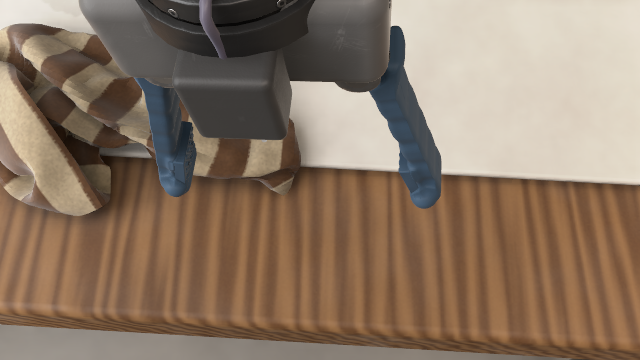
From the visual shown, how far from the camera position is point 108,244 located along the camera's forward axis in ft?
1.430

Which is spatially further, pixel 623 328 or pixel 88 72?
pixel 88 72

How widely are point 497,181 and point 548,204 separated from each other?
40 millimetres

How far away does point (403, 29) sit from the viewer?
19.90 inches

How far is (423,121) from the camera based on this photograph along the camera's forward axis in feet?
0.956

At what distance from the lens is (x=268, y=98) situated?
188 millimetres

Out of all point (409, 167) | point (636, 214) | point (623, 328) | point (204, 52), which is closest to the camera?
point (204, 52)

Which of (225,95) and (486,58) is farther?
(486,58)

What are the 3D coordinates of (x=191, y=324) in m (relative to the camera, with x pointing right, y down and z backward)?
(-0.088, 0.099, -0.420)

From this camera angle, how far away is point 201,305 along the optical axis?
0.419 meters

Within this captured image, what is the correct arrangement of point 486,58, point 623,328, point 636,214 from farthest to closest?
point 486,58
point 636,214
point 623,328

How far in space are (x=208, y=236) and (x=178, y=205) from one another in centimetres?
3.4

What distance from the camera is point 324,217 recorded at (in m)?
0.446

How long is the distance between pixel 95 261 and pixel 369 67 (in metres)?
0.301

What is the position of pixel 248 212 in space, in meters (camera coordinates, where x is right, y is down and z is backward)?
(-0.052, 0.024, -0.447)

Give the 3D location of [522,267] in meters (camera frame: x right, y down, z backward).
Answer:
(0.143, 0.062, -0.432)

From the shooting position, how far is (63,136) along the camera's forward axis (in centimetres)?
45.1

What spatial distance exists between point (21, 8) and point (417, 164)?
39.0 centimetres

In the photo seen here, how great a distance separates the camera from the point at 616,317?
0.418 meters

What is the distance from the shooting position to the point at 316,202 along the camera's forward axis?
0.451 m

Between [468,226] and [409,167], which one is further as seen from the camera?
[468,226]

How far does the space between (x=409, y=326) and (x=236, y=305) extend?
4.69 inches

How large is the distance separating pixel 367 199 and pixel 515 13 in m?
0.211
